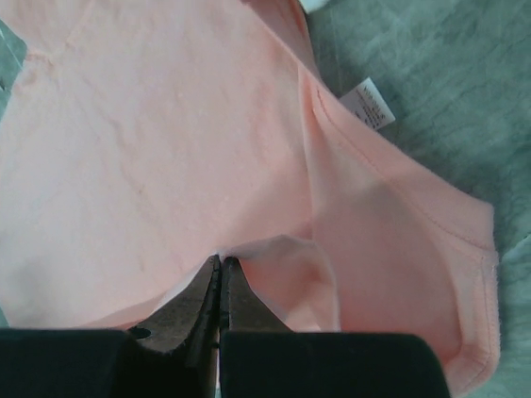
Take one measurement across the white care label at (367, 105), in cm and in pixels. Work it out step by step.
Physical span ≈ 2.5 cm
Edges: (354, 88), (383, 126)
Span in the image = √((383 - 354)² + (126 - 88)²) = 48 px
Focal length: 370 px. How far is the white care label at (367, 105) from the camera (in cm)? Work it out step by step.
Depth = focal length × physical span / span in the image = 370 × 2.5 / 48 = 19.3 cm
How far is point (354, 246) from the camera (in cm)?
21.9
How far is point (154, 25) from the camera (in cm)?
25.5
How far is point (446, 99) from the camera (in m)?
0.173
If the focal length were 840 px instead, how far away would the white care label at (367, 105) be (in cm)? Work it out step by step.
Depth = focal length × physical span / span in the image = 840 × 2.5 / 48 = 43.8 cm
